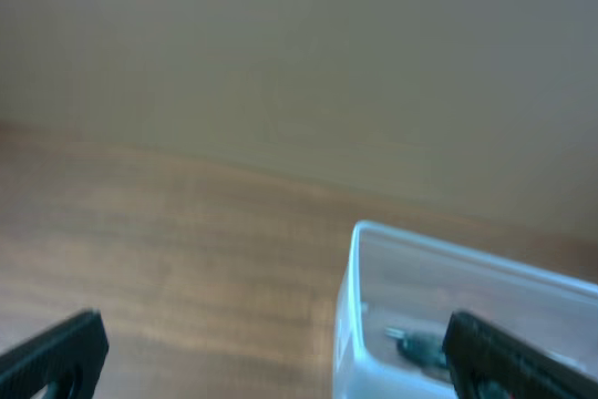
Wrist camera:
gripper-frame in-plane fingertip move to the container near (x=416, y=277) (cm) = right by 16.1, down by 19.4
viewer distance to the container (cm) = 42.2
